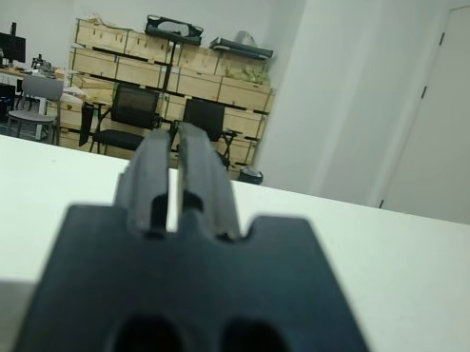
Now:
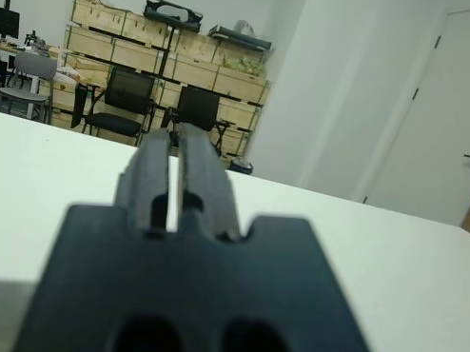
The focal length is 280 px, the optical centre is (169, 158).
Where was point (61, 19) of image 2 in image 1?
[65, 41]
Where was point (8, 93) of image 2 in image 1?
[16, 116]
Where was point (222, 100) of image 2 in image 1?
[227, 110]
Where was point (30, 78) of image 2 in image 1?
[38, 100]
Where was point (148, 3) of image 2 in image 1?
[149, 20]
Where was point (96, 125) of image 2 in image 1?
[104, 142]
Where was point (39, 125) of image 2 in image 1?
[45, 145]
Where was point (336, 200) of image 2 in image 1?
[351, 206]
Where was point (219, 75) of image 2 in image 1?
[223, 86]
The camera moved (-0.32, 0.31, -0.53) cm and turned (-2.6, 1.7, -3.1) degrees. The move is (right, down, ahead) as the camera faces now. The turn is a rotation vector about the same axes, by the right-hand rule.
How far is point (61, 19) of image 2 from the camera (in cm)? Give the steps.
Match in image 1: (65, 41)
Lens distortion: small
With the camera's turn undone = (65, 41) rotated by (2.6, -1.7, 3.1) degrees = (60, 18)
Parallax in x = 60 − 61 = -1 px, too small to triangulate
Depth by eye ≈ 333.9 cm
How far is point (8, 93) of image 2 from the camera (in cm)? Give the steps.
Match in image 1: (16, 116)
Lens distortion: small
With the camera's turn undone = (16, 116) rotated by (2.6, -1.7, 3.1) degrees = (7, 93)
Parallax in x = 7 − 8 = -1 px, too small to triangulate
Depth by eye ≈ 213.0 cm
